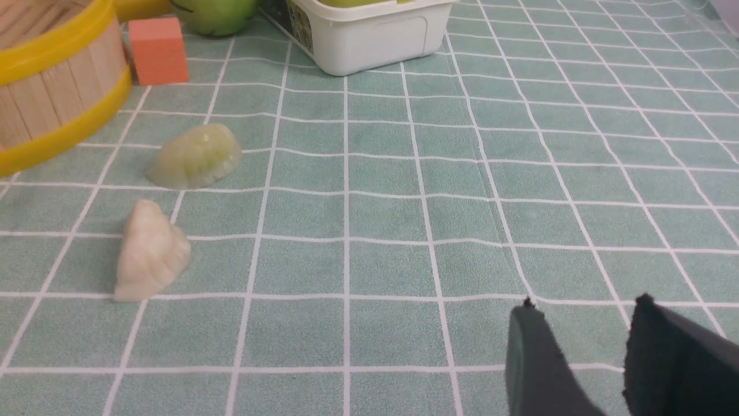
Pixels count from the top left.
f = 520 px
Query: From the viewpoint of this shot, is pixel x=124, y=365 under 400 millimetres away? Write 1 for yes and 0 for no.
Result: 1
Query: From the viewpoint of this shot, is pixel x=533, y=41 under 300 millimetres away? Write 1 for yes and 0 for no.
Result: 0
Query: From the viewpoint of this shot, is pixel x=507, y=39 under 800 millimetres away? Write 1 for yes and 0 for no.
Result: 1
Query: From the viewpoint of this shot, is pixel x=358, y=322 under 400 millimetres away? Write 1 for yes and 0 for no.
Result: 1
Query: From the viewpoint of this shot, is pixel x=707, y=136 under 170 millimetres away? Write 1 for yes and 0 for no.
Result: 0
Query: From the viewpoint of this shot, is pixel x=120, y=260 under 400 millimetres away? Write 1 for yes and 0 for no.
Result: 1
